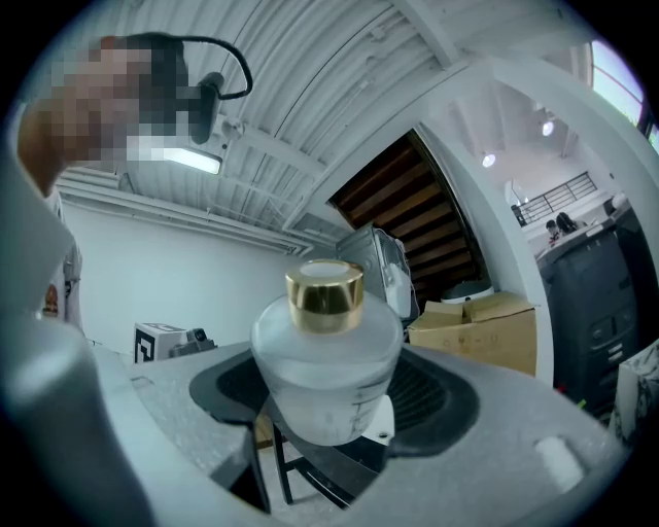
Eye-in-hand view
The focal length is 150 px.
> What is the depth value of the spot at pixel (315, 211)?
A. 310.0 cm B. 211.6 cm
B
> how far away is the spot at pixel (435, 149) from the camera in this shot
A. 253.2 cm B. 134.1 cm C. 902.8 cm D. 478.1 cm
B
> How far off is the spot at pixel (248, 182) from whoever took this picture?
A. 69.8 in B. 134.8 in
A
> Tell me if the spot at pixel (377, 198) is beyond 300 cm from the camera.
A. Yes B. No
B
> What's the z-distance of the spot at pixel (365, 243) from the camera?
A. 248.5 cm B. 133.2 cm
B
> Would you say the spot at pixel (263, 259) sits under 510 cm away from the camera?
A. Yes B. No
A
